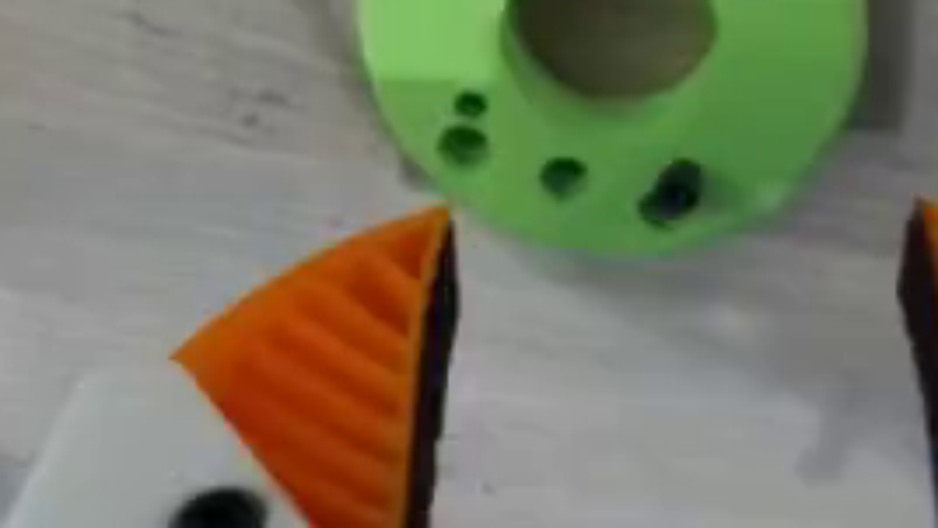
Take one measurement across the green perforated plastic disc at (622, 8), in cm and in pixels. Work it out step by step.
Actual span ≈ 8.6 cm
Edge pixels: (362, 8), (862, 8)
Span in pixels = 862 − 362 = 500 px
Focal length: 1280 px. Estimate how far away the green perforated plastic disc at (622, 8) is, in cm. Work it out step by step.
Distance = focal length × actual span / span in pixels = 1280 × 8.6 / 500 = 22.0 cm
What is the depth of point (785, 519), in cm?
29.5
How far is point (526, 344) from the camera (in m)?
0.277
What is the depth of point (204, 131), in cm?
25.8
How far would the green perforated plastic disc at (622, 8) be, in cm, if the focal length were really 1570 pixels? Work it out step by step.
Distance = focal length × actual span / span in pixels = 1570 × 8.6 / 500 = 27.0 cm
